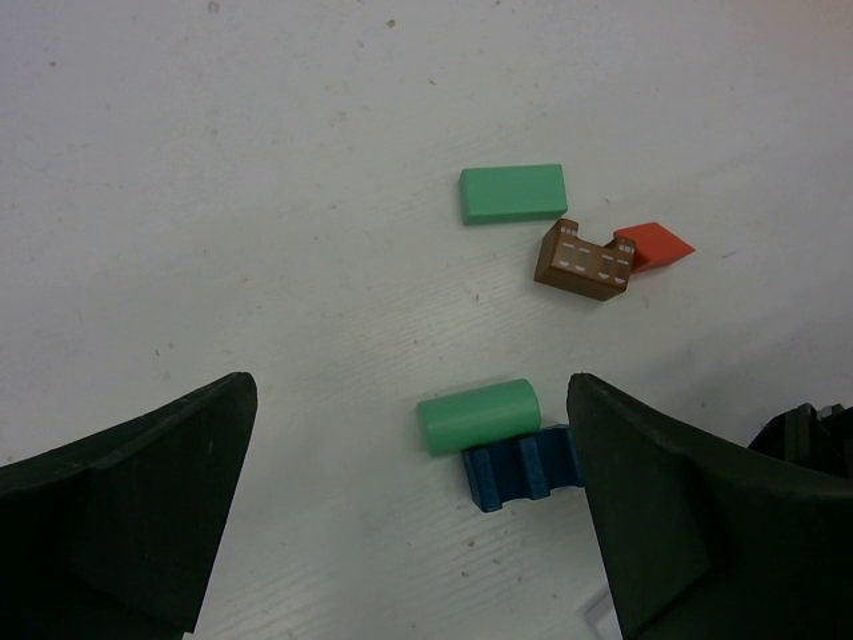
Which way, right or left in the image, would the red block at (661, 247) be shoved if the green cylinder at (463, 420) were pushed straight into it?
right
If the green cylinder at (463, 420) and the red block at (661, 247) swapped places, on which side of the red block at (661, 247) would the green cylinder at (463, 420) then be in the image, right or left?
right
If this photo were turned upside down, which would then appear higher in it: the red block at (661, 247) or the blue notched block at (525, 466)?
the blue notched block
